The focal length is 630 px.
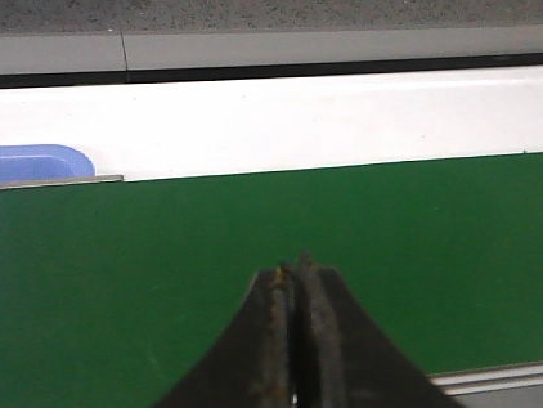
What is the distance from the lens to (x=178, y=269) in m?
0.353

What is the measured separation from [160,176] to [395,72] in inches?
9.51

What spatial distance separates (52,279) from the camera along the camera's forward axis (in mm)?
347

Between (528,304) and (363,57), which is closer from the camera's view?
(528,304)

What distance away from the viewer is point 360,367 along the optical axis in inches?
3.24

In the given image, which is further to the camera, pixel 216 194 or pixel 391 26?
pixel 391 26

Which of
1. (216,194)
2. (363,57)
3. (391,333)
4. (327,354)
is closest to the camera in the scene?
(327,354)

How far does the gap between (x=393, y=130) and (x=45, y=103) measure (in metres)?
0.295

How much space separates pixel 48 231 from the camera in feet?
1.205

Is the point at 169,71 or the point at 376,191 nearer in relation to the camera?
the point at 376,191

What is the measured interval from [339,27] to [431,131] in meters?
0.124

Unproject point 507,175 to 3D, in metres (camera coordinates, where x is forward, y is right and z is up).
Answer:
(0.406, 0.153, 0.018)

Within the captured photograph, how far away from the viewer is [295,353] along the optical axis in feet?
0.373

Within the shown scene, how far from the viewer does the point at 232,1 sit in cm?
51.3

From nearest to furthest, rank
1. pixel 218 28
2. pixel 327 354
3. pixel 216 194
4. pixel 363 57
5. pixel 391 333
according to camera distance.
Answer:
pixel 327 354
pixel 391 333
pixel 216 194
pixel 218 28
pixel 363 57

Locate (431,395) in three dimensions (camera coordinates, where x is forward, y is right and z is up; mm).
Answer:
(75, 19, -22)

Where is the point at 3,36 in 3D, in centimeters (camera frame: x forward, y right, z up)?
(51.9, -21.9, 13.7)

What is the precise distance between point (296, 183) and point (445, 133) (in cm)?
18.5

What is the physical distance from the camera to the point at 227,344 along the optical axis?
3.62 inches

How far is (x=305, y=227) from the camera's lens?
376mm

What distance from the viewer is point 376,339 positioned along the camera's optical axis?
9.1cm

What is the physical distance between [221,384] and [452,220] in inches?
12.75

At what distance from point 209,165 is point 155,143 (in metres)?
0.051
